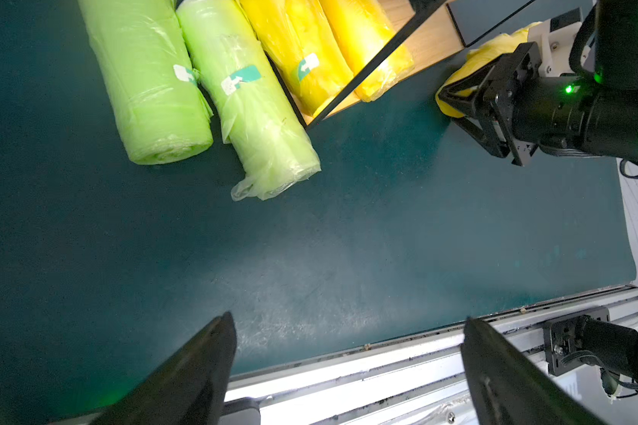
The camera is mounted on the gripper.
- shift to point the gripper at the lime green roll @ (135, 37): Left: 12.8 centimetres and up: 9.4 centimetres.
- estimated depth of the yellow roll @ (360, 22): 21.1 centimetres.
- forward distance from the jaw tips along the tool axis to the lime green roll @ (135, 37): 11.3 centimetres.
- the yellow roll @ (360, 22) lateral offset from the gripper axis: Right: 0.9 centimetres.
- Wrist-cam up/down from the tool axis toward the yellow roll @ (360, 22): Up.
